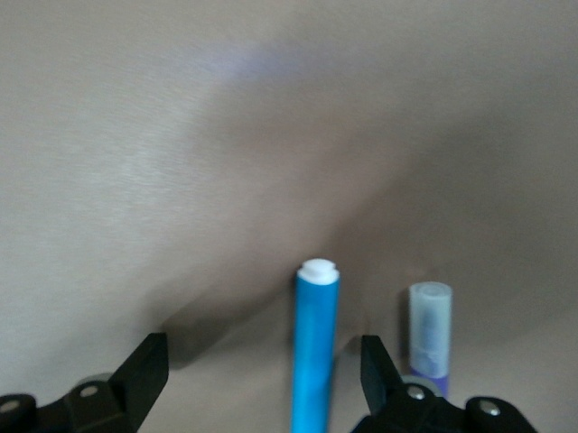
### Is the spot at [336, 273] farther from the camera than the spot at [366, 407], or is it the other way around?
spot at [366, 407]

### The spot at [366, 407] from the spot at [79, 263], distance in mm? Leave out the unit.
140

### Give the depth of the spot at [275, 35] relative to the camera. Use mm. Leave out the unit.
124

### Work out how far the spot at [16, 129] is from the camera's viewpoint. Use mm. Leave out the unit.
130

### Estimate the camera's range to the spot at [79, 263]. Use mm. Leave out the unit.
142

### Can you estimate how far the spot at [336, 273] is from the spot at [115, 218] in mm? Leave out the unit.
90

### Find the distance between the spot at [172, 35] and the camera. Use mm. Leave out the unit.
124

